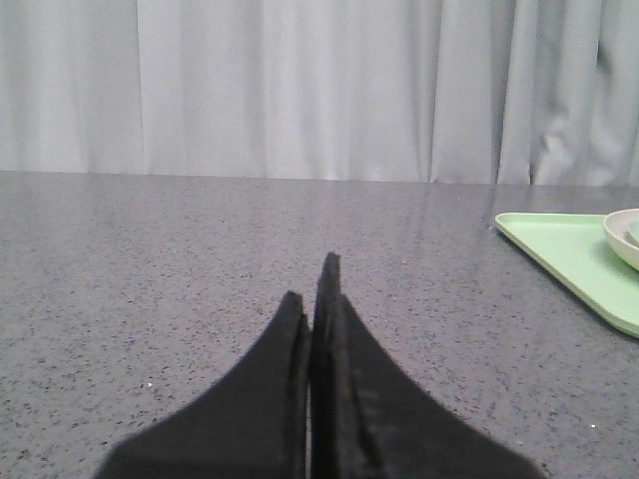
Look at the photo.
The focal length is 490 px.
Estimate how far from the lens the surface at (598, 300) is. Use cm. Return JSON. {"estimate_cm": 36.3}
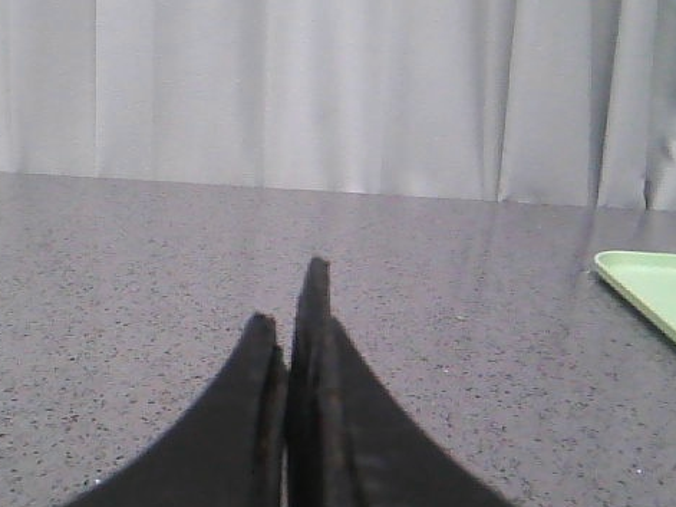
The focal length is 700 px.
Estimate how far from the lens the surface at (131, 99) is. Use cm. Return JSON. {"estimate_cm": 73.3}
